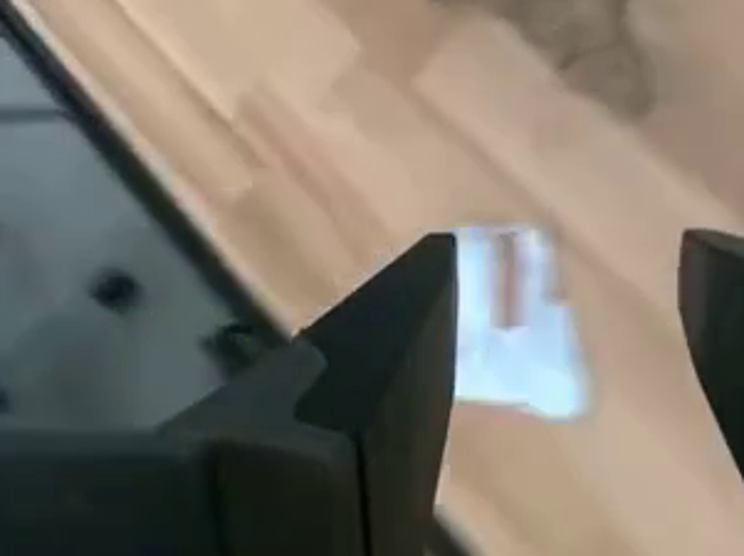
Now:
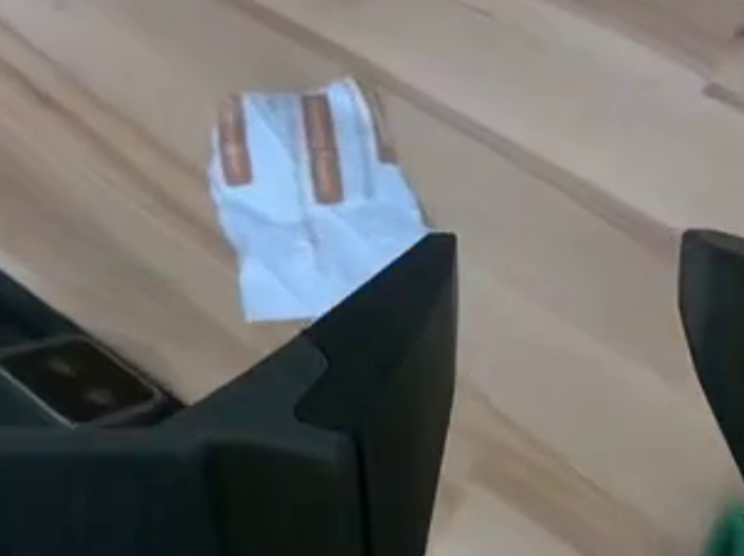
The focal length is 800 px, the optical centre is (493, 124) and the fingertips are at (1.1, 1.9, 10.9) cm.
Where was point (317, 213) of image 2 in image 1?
[495, 332]
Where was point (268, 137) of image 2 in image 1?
[470, 260]
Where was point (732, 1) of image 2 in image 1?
out of view
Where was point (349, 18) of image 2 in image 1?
[546, 177]
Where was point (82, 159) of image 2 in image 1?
[327, 231]
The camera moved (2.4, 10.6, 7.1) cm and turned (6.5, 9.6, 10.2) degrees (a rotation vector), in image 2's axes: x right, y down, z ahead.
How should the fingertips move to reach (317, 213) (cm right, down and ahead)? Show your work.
Same point in image 1: (495, 332)
Lens distortion: small
With the camera's turn undone = (495, 332) rotated by (-6.5, -9.6, -10.2) degrees = (405, 443)
Parallax in y = 443 - 213 = 230 px
Pixels from centre = 443 - 124 = 319 px
Depth = (focal length × move down - pixels from centre × move ahead) / parallax = (800 × 10.6 - 319 × 7.1) / 230 = (8480 - 2264.9) / 230 = 6215.1 / 230 = 27.0 cm
Right of the camera = (x - centre x) × depth / focal length = (317 - 493) × 27.0 / 800 = -5.9 cm
Down from the camera = (y - centre y) × depth / focal length = (213 - 124) × 27.0 / 800 = 3.0 cm
From the fingertips = (right, down, depth) - fingertips = (-5.9, 3.0, 27.0) - (1.1, 1.9, 10.9) = (-7.0, 1.1, 16.1) cm
Would the fingertips close on that exact spot? no
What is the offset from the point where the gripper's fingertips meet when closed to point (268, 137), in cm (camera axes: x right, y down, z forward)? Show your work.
Same point in image 1: (470, 260)
Lens distortion: small
With the camera's turn undone = (470, 260) rotated by (-6.5, -9.6, -10.2) degrees = (366, 373)
Parallax in y = 373 - 137 = 236 px
Pixels from centre = 373 - 124 = 249 px
Depth = (focal length × move down - pixels from centre × move ahead) / parallax = (800 × 10.6 - 249 × 7.1) / 236 = (8480 - 1767.9) / 236 = 6712.1 / 236 = 28.4 cm
Right of the camera = (x - centre x) × depth / focal length = (268 - 493) × 28.4 / 800 = -8.0 cm
Down from the camera = (y - centre y) × depth / focal length = (137 - 124) × 28.4 / 800 = 0.5 cm
From the fingertips = (right, down, depth) - fingertips = (-8.0, 0.5, 28.4) - (1.1, 1.9, 10.9) = (-9.1, -1.4, 17.5) cm
Would the fingertips close on that exact spot? no
